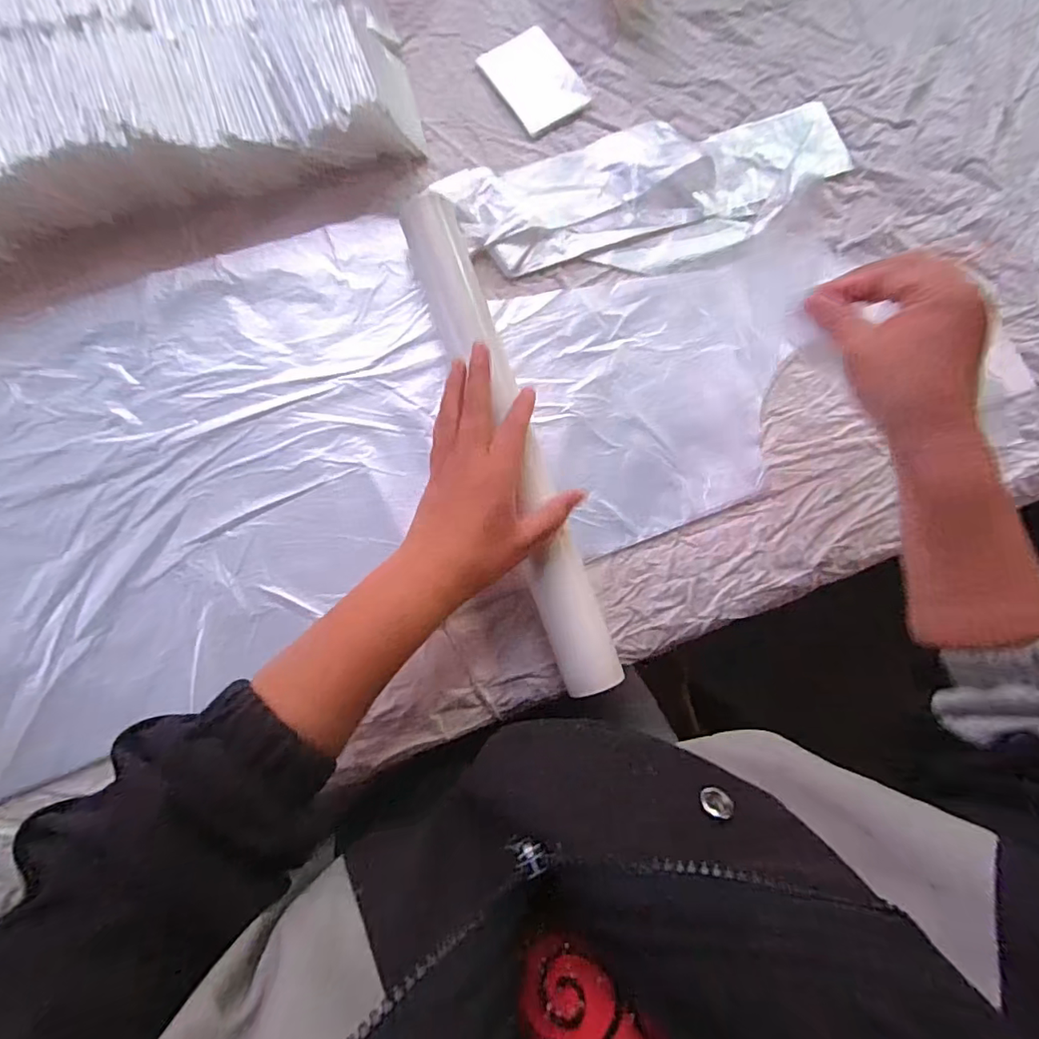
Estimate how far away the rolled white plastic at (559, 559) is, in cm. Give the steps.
Opposite edges: (419, 193), (601, 693)
Real size ≈ 37.2 cm
Size in pixels = sqrt((601 - 419)^2 + (693 - 193)^2) = 532 px
Focal length ≈ 530 px
Depth = focal length * real size / size in pixels = 530 * 37.2 / 532 = 37.1 cm
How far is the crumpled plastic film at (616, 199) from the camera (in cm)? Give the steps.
Opposite edges: (467, 244), (845, 146)
Real size ≈ 31.0 cm
Size in pixels = sqrt((845 - 467)^2 + (244 - 146)^2) = 390 px
Depth = focal length * real size / size in pixels = 530 * 31.0 / 390 = 42.1 cm
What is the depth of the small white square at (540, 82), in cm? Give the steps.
Opposite edges: (506, 42), (564, 121)
Real size ≈ 8.0 cm
Size in pixels = sqrt((564 - 506)^2 + (121 - 42)^2) = 98 px
Depth = focal length * real size / size in pixels = 530 * 8.0 / 98 = 43.3 cm
